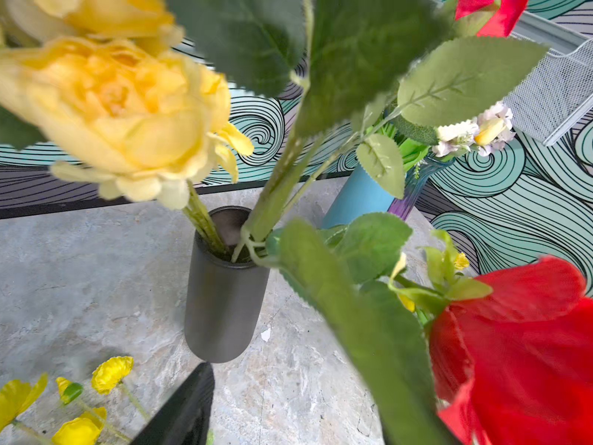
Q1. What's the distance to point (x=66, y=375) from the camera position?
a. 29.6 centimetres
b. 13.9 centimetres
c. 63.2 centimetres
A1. a

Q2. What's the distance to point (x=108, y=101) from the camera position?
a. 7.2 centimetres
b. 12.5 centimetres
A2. a

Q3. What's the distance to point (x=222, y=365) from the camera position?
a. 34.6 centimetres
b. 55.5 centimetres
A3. a

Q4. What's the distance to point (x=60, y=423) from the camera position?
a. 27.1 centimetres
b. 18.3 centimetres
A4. a

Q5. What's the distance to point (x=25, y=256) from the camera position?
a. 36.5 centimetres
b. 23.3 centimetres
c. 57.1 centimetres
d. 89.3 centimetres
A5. a

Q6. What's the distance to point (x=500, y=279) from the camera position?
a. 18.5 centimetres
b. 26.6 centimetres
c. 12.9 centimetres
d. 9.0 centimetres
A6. d

